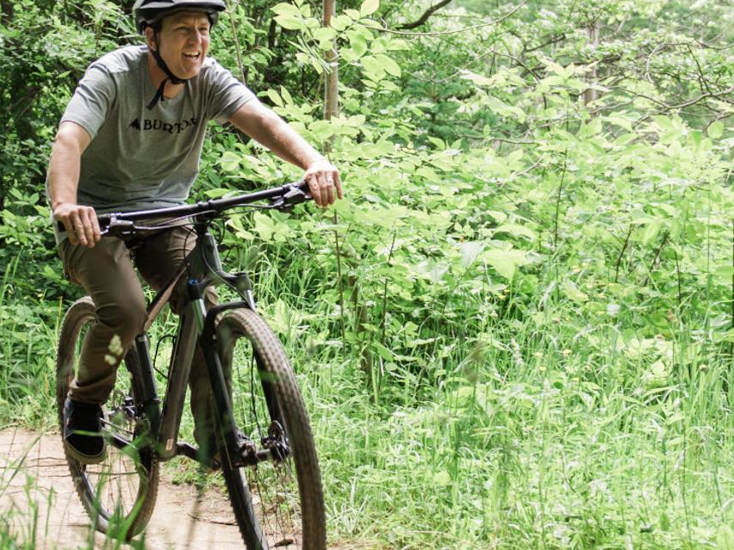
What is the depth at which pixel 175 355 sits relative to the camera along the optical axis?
439cm

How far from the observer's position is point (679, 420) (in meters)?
4.80

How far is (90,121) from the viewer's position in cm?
434

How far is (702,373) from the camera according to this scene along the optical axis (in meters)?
5.29

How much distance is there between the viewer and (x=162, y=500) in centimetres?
546

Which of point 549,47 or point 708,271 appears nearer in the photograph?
point 708,271

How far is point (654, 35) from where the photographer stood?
620 inches

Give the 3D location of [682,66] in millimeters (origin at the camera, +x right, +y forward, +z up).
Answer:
(3011, 12210, 2031)

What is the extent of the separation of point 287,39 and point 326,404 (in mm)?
5358

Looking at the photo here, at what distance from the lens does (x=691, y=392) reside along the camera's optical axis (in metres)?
5.23

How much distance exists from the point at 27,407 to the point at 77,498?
1.76 m

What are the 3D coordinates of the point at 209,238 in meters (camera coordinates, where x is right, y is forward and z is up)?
(-0.57, 4.35, 0.13)

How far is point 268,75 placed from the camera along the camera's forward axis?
36.7 feet

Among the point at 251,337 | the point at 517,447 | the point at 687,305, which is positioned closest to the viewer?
the point at 251,337

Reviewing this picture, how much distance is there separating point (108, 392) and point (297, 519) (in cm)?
87

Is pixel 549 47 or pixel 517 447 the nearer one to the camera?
pixel 517 447

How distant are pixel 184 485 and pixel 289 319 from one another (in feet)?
3.55

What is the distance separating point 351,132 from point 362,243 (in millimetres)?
644

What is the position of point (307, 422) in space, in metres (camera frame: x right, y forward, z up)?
(-0.20, 3.95, -0.46)

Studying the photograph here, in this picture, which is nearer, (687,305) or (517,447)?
(517,447)

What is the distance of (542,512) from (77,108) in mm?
2159

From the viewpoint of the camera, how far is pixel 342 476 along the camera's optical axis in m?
5.28

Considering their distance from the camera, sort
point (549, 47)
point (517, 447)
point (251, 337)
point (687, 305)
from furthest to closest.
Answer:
point (549, 47) → point (687, 305) → point (517, 447) → point (251, 337)
